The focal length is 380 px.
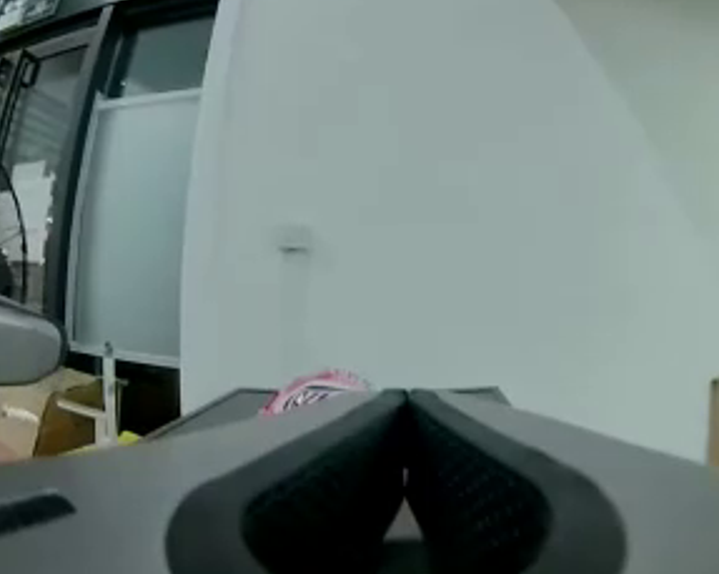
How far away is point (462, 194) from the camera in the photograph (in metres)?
1.088

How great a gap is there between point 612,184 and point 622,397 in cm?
68.0

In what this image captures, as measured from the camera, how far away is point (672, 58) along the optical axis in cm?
95.4

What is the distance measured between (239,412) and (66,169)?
1.696 meters

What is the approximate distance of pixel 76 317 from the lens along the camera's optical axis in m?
1.702

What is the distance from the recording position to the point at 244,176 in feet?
3.902

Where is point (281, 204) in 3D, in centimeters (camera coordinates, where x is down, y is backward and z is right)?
(-25.5, -117.2, -24.9)

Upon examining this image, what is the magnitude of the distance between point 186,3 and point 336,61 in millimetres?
1235

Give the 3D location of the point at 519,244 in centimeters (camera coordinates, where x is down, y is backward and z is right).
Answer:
(-11.7, -106.7, 47.9)

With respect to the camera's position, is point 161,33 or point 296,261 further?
point 161,33

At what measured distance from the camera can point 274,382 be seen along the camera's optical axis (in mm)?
1183

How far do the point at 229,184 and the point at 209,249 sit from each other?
8.73 inches

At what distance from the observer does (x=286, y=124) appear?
3.819 ft

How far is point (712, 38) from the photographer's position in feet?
3.005

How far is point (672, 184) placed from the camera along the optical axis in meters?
0.982

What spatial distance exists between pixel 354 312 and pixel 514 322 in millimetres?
476

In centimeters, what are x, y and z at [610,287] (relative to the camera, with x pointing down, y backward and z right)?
(2.7, -102.8, 76.4)

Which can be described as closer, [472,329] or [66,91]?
[472,329]

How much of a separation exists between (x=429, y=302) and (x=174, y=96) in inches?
61.49

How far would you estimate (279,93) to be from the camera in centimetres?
116.7

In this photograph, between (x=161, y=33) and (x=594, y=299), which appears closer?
(x=594, y=299)
